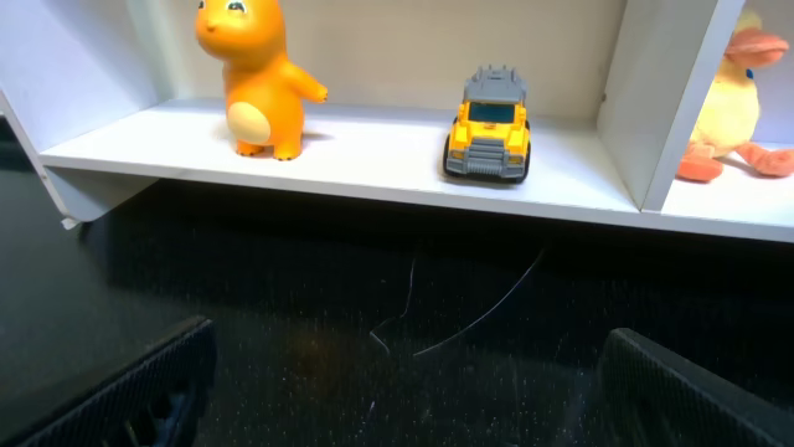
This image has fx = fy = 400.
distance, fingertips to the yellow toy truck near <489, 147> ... 21.6 cm
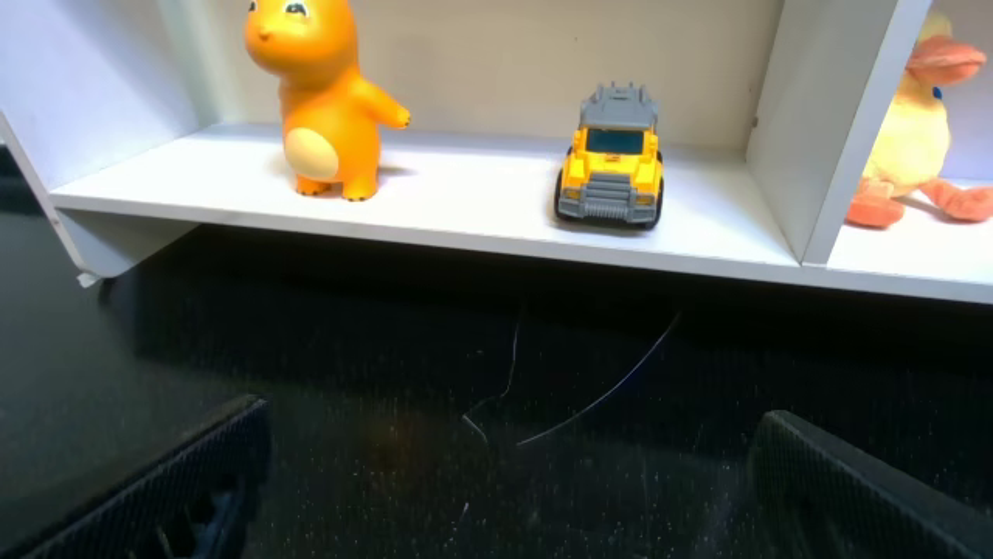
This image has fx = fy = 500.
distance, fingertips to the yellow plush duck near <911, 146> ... 34.3 cm
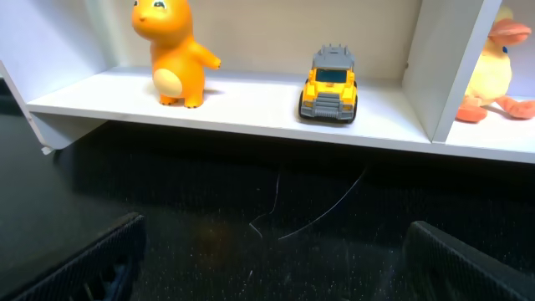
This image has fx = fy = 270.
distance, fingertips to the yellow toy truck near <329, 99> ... 21.6 cm
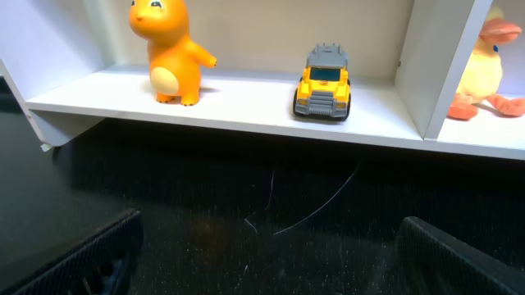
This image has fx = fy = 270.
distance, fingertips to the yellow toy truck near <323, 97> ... 21.6 cm
